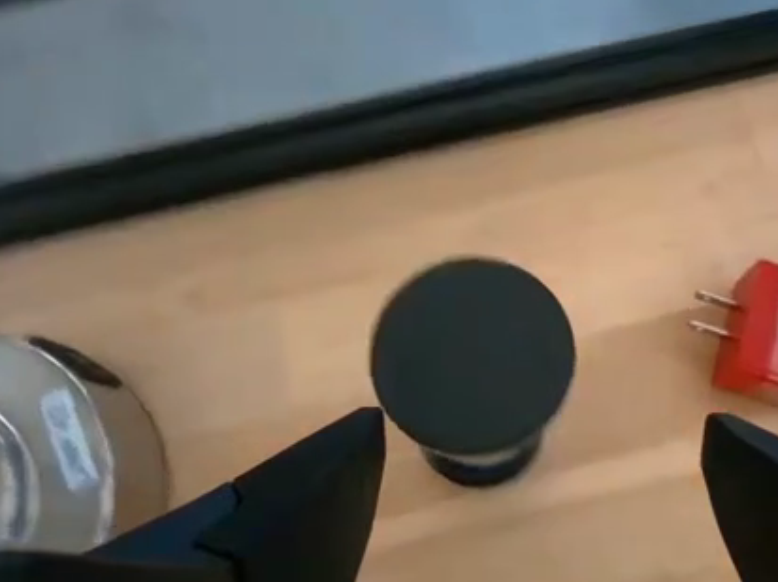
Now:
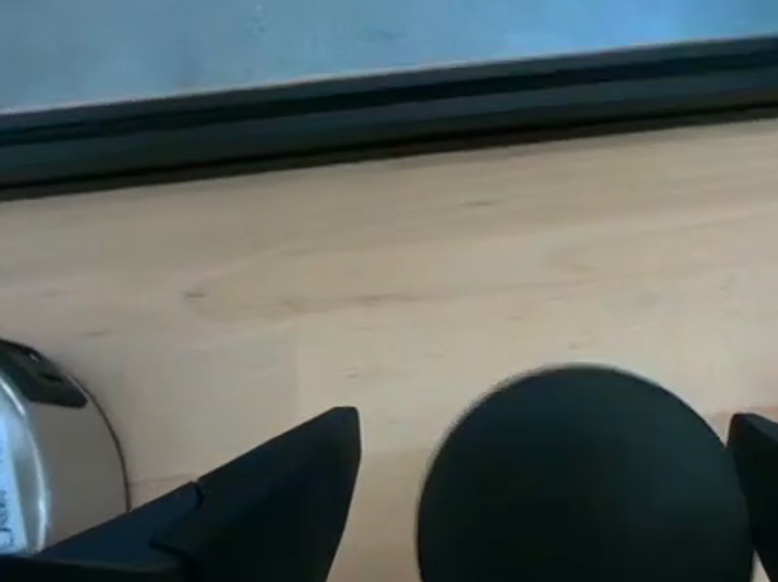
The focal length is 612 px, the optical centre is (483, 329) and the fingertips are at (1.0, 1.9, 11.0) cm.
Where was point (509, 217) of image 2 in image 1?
[436, 204]
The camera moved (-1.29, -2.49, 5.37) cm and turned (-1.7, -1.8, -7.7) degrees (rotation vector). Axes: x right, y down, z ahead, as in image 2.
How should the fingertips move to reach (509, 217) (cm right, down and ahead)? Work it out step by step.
Same point in image 1: (436, 204)
Lens distortion: small
Without the rotation = (436, 204) rotated by (1.7, 1.8, 7.7) degrees = (473, 181)
Parallax in x = 473 − 509 = -36 px
Pixels from centre = 473 − 483 = -10 px
Depth = (focal length × move right − pixels from centre × move ahead) / parallax = (612 × (-1.29) − (-10) × 5.37) / (-36) = (-789.48 − (-53.7)) / (-36) = -735.78 / (-36) = 20.4 cm
Right of the camera = (x − centre x) × depth / focal length = (509 − 483) × 20.4 / 612 = 0.9 cm
Down from the camera = (y − centre y) × depth / focal length = (217 − 329) × 20.4 / 612 = -3.7 cm
From the fingertips = (right, down, depth) − fingertips = (0.9, -3.7, 20.4) − (1.0, 1.9, 11.0) = (-0.1, -5.6, 9.4) cm
Is that point where the fingertips would close? no
